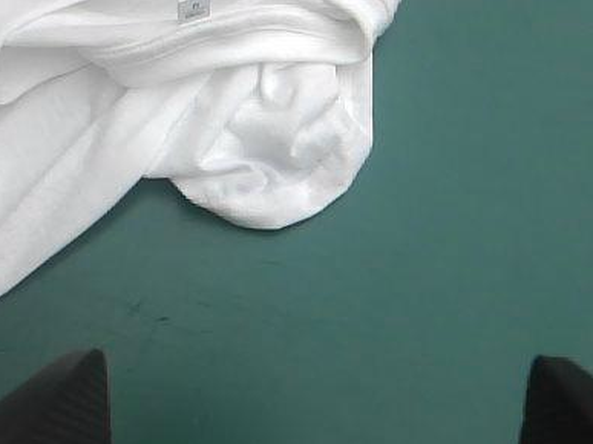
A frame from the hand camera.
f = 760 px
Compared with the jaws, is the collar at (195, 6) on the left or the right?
From what I can see, left.

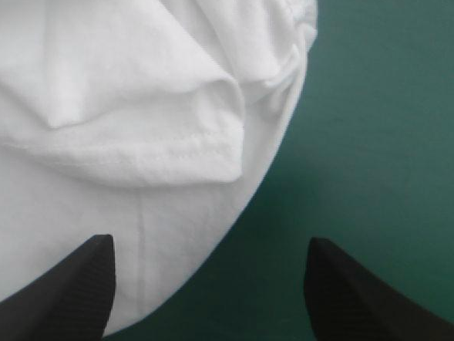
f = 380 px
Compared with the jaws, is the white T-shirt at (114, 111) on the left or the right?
From what I can see, left.

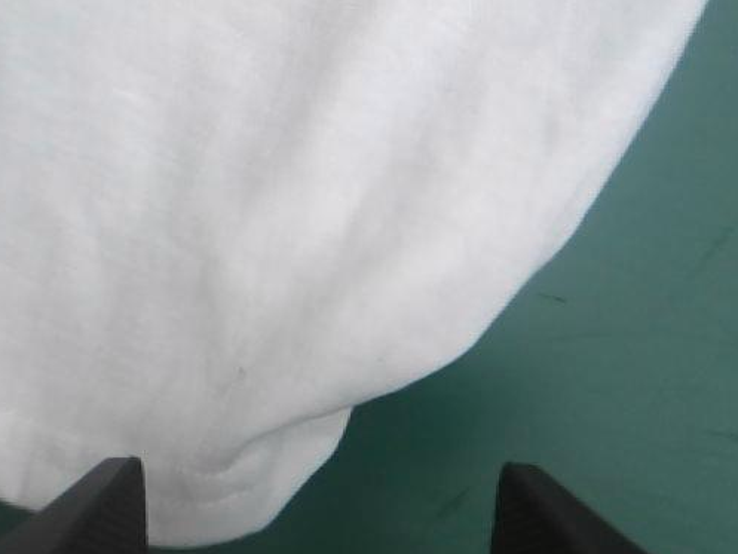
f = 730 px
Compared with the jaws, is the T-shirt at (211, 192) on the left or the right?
From what I can see, left.

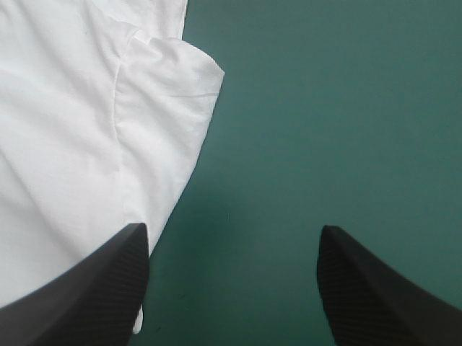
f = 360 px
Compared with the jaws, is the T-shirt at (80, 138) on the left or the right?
From what I can see, left.

